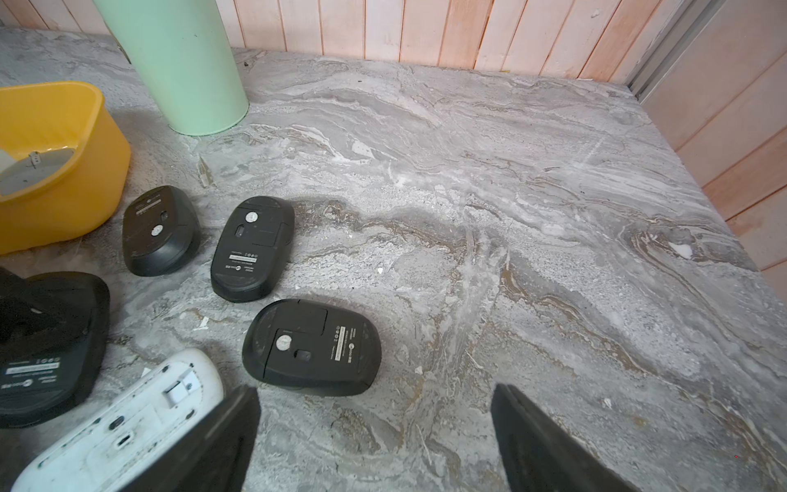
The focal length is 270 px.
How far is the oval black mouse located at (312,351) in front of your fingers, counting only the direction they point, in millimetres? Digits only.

77

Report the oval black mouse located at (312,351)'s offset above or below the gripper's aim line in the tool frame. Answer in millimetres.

61 down

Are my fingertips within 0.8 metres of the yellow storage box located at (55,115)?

Yes.

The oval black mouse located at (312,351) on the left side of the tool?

Yes.

